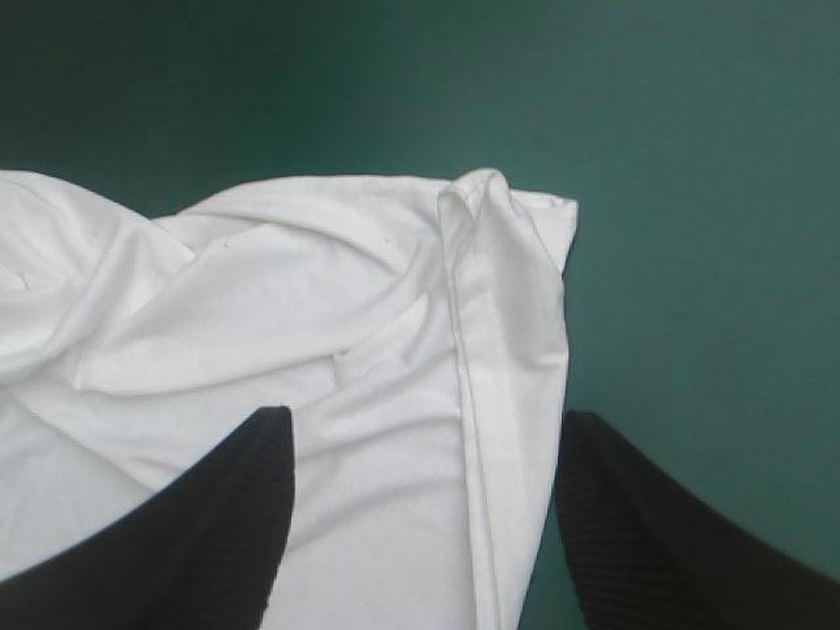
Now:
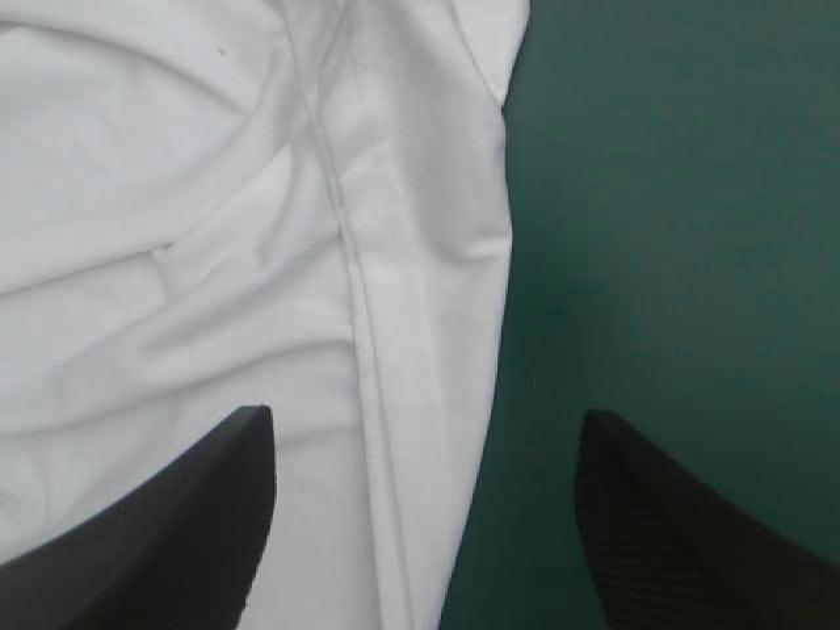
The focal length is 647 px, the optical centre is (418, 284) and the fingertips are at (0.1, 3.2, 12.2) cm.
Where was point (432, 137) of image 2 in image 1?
[518, 290]
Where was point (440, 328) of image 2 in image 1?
[520, 411]
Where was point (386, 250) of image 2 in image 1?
[485, 358]
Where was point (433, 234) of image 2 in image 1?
[516, 349]
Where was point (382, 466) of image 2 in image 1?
[479, 504]
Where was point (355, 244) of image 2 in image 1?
[465, 354]
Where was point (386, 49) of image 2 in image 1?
[493, 241]
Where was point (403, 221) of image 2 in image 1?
[497, 340]
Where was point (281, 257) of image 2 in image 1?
[418, 360]
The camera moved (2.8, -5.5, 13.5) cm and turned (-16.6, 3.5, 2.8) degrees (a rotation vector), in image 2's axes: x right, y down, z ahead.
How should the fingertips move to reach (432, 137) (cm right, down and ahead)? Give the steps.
Match in image 1: (518, 290)
Lens distortion: small
With the camera's turn undone = (518, 290) rotated by (16.6, -3.5, -2.8) degrees = (476, 94)
Disparity in x = 476 - 432 = 44 px
Pixels from centre = 476 - 418 = 58 px
Depth = (focal length × move right - pixels from centre × move ahead) / disparity = (647 × 2.8 - 58 × 13.5) / 44 = (1811.6 - 783) / 44 = 1028.6 / 44 = 23.4 cm
Right of the camera = (x - centre x) × depth / focal length = (432 - 418) × 23.4 / 647 = 0.5 cm
Down from the camera = (y - centre y) × depth / focal length = (137 - 284) × 23.4 / 647 = -5.3 cm
From the fingertips = (right, down, depth) - fingertips = (0.5, -5.3, 23.4) - (0.1, 3.2, 12.2) = (0.4, -8.5, 11.2) cm
Between the fingers? no
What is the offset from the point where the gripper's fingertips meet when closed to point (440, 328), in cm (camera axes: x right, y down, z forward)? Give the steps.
Match in image 1: (520, 411)
Lens distortion: small
With the camera's turn undone = (520, 411) rotated by (16.6, -3.5, -2.8) degrees = (480, 217)
Disparity in y = 217 - 328 = -111 px
Pixels from centre = 217 - 284 = -67 px
Depth = (focal length × move down - pixels from centre × move ahead) / disparity = (647 × (-5.5) - (-67) × 13.5) / (-111) = (-3558.5 - (-904.5)) / (-111) = -2654 / (-111) = 23.9 cm
Right of the camera = (x - centre x) × depth / focal length = (440 - 418) × 23.9 / 647 = 0.8 cm
Down from the camera = (y - centre y) × depth / focal length = (328 - 284) × 23.9 / 647 = 1.6 cm
From the fingertips = (right, down, depth) - fingertips = (0.8, 1.6, 23.9) - (0.1, 3.2, 12.2) = (0.7, -1.6, 11.7) cm
Between the fingers? no
